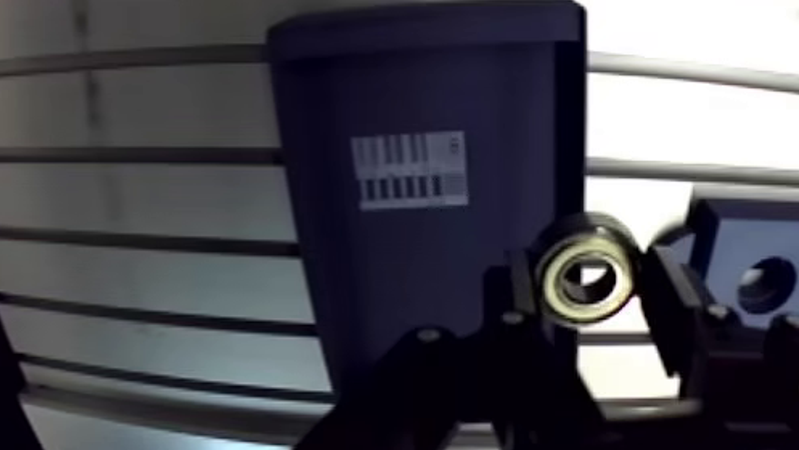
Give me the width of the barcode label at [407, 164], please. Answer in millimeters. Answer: 35
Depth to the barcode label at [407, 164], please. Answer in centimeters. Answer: 27.6
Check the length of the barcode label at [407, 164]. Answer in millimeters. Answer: 50
